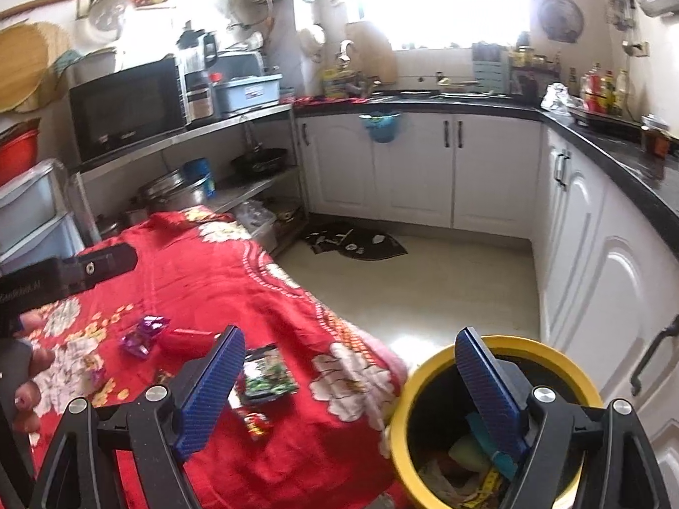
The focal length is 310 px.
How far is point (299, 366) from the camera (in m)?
0.319
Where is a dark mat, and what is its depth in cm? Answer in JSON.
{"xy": [352, 243], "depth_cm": 165.0}
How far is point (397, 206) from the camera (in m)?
1.598
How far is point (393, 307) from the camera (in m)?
1.222
